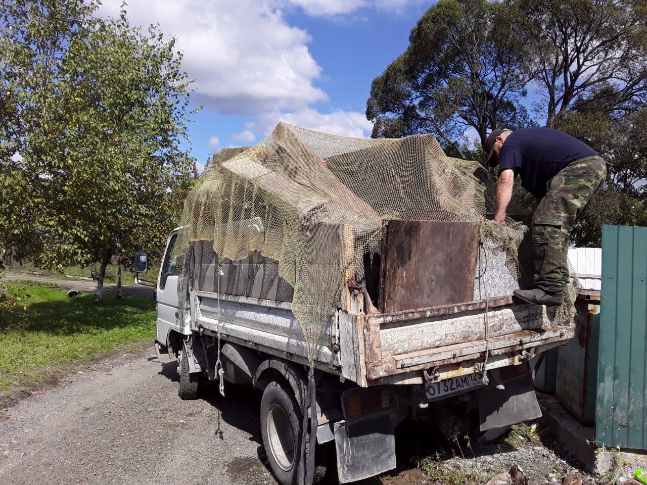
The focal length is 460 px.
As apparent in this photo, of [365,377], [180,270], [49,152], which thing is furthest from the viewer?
[49,152]

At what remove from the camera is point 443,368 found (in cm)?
286

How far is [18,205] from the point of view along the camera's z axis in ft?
28.6

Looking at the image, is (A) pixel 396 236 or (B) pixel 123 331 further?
(B) pixel 123 331

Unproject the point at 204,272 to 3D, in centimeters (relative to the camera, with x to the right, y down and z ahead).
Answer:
(-126, 32, 490)

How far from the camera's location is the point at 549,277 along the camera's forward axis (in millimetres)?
3115

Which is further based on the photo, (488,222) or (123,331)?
(123,331)

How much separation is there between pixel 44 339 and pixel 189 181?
5.08 m

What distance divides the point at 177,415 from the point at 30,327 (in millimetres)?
6542

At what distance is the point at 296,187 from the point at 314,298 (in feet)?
2.76

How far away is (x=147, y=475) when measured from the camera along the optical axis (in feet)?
12.8

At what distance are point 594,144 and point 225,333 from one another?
1362 centimetres

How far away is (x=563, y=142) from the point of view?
338 centimetres

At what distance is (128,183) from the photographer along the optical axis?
32.9 feet

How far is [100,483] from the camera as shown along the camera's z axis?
149 inches

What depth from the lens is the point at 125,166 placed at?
989 cm

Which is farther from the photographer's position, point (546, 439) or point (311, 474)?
point (546, 439)

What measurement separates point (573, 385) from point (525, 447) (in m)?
0.79

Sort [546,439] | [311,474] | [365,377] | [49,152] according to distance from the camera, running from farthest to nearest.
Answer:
[49,152], [546,439], [311,474], [365,377]

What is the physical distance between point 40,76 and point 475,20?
1498 cm

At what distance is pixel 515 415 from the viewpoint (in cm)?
353

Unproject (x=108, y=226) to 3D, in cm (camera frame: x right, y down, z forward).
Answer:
(-469, -35, 1004)

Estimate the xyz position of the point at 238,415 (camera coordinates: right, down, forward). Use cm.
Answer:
(-98, 199, 530)
